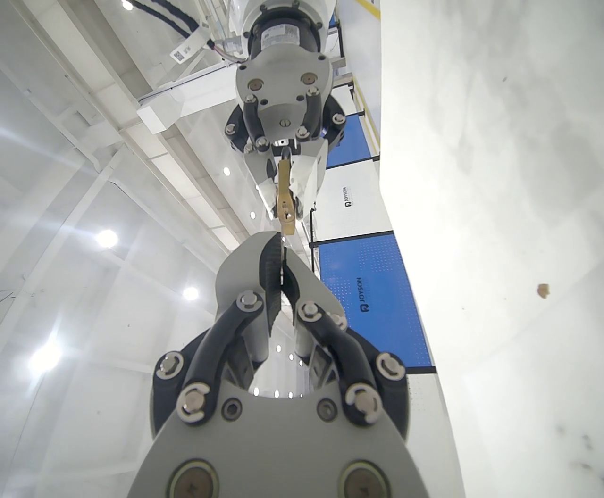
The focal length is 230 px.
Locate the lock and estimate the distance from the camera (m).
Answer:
[285, 203], 0.146 m

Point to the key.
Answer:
(283, 246)

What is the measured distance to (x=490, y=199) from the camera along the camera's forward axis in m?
0.215

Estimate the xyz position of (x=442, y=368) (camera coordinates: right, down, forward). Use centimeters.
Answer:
(28.2, 20.9, 38.9)

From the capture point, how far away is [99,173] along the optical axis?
3.009 meters

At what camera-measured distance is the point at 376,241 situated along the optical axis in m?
2.562

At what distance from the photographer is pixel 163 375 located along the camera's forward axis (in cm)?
7.0

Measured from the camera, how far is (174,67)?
400.4cm

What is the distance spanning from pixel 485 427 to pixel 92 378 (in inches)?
153.29

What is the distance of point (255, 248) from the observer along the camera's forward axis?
0.386 feet

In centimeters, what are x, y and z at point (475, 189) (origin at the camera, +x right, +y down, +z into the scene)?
(20.9, -6.8, 23.9)

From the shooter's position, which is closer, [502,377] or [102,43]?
[502,377]

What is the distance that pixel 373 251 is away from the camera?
2.509 meters

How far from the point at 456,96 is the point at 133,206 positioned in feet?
13.707

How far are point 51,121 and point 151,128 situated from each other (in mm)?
1232

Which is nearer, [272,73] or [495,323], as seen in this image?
[272,73]

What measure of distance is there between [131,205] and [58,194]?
965mm

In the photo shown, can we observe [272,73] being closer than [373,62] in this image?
Yes

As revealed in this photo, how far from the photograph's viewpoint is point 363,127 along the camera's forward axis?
12.363 feet
